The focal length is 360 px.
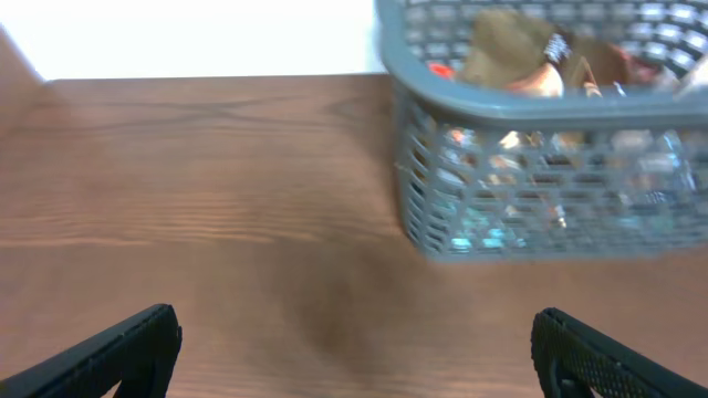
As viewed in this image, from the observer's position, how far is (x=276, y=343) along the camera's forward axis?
38.2 centimetres

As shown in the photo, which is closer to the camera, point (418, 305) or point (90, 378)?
point (90, 378)

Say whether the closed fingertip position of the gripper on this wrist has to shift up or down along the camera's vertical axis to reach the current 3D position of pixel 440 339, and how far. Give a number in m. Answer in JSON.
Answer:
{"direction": "down", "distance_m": 0.117}

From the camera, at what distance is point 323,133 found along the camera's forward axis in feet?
1.872

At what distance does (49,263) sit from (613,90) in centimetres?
65.8

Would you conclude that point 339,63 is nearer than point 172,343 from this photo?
No

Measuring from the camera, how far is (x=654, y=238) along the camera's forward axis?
1.274 feet

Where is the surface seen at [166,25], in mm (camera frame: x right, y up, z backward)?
(-316, 289, -592)

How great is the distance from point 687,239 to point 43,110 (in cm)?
95.0

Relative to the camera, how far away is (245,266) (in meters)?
0.435

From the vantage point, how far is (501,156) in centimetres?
24.9

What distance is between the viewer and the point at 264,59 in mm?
643

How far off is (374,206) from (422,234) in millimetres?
119

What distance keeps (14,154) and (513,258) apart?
73.8 centimetres

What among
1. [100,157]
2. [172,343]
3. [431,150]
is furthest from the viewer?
[100,157]

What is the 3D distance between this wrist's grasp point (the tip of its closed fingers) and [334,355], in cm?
30.8

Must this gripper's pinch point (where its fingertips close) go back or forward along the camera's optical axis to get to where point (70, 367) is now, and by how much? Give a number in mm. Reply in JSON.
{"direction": "back", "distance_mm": 33}

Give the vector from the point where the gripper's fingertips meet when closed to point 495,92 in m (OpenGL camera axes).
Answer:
(0.077, 0.092, -0.100)

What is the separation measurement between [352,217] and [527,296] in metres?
0.230

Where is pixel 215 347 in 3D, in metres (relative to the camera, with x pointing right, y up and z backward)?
(-0.150, -0.158, -0.379)

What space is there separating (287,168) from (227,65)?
0.886 feet

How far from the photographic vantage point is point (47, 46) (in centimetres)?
61.6

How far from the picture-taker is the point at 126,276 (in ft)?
1.398

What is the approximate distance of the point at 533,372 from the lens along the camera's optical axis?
364 millimetres

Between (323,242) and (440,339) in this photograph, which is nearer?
(440,339)

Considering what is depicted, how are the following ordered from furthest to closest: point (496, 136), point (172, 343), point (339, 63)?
point (339, 63) → point (496, 136) → point (172, 343)

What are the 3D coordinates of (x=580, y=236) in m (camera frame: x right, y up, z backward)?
(0.228, -0.037, -0.363)
